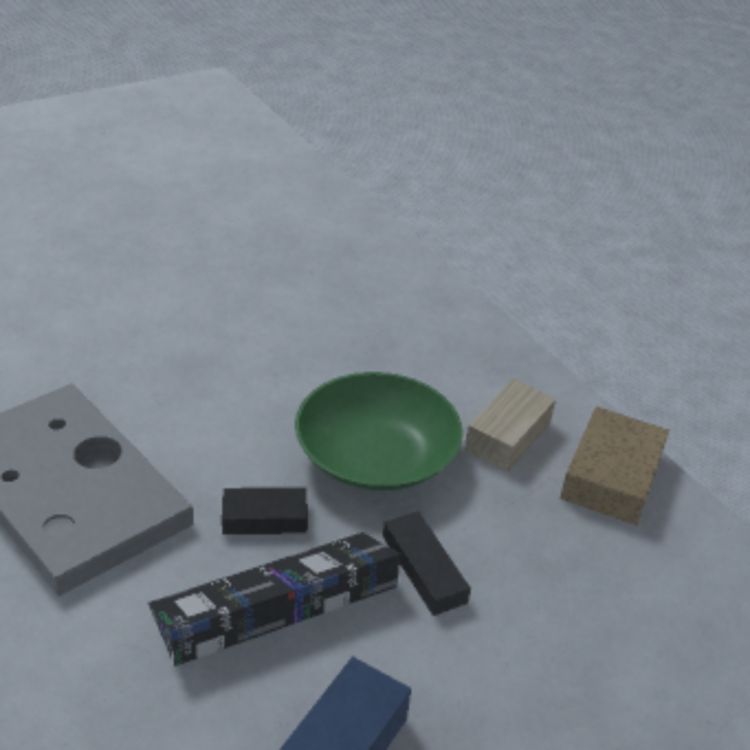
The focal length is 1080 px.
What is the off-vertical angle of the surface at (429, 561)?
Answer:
90 degrees
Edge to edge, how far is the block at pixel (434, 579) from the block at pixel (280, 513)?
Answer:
51 millimeters
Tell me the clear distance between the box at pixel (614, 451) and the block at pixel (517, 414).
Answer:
30 millimeters
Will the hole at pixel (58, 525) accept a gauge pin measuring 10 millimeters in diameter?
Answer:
yes
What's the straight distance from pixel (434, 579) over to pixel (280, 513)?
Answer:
114 millimeters
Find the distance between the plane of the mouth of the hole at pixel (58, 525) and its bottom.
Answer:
3 millimeters
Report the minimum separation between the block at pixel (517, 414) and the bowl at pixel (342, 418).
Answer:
6 millimeters
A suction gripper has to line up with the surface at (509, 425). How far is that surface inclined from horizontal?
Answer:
0 degrees
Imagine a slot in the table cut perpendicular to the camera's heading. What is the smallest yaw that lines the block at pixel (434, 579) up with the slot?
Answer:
64 degrees
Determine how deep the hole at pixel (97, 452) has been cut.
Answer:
16 millimeters
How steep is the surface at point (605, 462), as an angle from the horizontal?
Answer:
0 degrees
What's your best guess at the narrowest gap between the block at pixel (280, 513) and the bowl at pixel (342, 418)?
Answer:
15 millimeters
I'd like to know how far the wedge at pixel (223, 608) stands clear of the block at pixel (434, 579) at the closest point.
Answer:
10 millimeters
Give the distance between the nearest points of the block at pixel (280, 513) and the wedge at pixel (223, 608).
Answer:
13 millimeters
